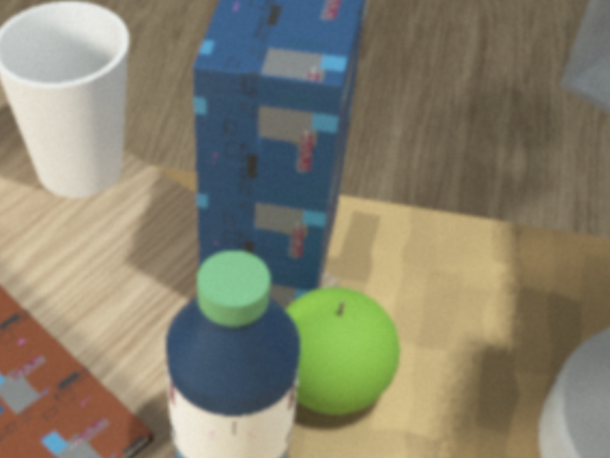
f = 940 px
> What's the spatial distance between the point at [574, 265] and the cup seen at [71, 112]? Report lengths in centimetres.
32.0 cm.
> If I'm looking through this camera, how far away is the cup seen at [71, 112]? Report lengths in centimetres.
55.9 cm.
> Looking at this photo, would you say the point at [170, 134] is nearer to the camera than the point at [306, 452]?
Nope.
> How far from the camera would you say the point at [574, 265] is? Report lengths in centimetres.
61.0 cm.
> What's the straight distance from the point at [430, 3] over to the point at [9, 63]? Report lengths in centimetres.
169.9 cm.
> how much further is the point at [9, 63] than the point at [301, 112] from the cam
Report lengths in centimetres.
13.7 cm.
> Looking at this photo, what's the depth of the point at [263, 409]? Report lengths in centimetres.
41.9 cm.
